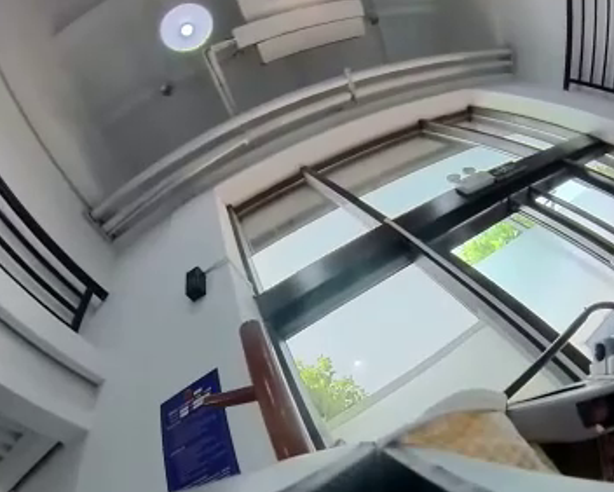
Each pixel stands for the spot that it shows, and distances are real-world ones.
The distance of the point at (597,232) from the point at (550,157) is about 100 cm.
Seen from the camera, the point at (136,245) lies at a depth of 277 cm.
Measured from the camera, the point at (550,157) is 163 cm away.
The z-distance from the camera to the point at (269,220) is 290 cm.
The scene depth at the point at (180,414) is 84 cm.
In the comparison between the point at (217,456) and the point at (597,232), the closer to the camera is the point at (217,456).
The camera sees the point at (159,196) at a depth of 301 cm.
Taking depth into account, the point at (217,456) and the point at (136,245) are 269 cm apart.
